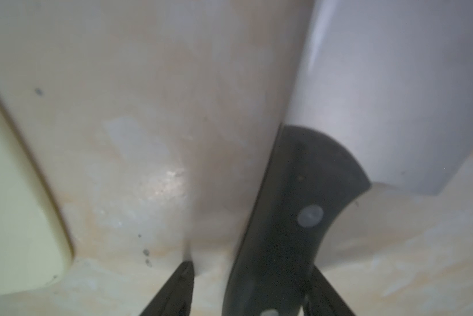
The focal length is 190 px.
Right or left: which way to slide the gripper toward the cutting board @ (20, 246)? left
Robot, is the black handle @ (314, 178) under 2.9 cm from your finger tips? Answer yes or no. no
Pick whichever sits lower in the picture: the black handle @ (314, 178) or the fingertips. the fingertips
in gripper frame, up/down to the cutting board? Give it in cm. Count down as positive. -1.7
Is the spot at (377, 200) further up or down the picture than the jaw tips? up
